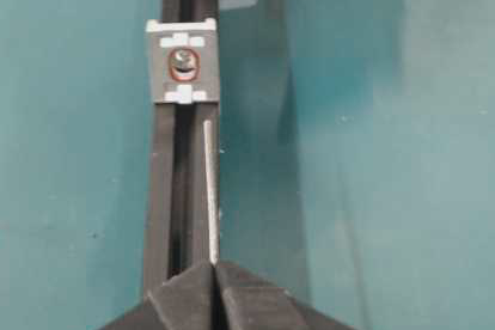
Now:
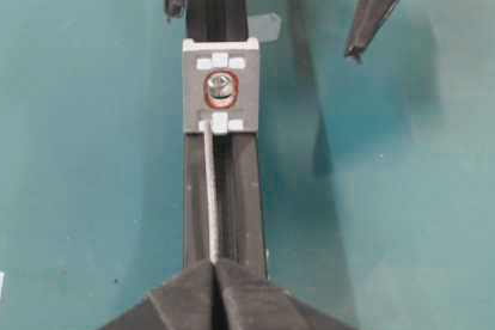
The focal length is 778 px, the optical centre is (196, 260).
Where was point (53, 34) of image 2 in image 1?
out of view
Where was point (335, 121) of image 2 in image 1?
[302, 82]
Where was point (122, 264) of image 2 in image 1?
[101, 220]
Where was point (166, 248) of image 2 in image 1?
[141, 204]
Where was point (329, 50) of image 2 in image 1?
[301, 12]
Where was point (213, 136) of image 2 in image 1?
[179, 105]
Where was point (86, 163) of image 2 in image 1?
[70, 124]
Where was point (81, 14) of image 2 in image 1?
out of view
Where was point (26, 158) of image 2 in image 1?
[15, 120]
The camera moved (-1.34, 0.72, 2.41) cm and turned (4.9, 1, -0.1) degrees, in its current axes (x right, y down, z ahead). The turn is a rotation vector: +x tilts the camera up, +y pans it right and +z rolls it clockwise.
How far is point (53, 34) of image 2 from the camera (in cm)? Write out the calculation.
In image 1: out of view, so can't triangulate
Depth: about 30.4 cm
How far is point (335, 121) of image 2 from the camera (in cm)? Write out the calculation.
In image 1: (302, 82)
Lens distortion: small
Corrected for the turn = (302, 82) rotated by (-4.9, -1, 0.1) degrees = (287, 151)
Shift in x = 287 - 335 = -48 px
Pixels from centre = 287 - 196 = 91 px
Depth = (focal length * move right - pixels from centre * move ahead) / shift = (778 * (-1.34) - 91 * 2.41) / (-48) = (-1042.52 - 219.31) / (-48) = -1261.83 / (-48) = 26.3 cm
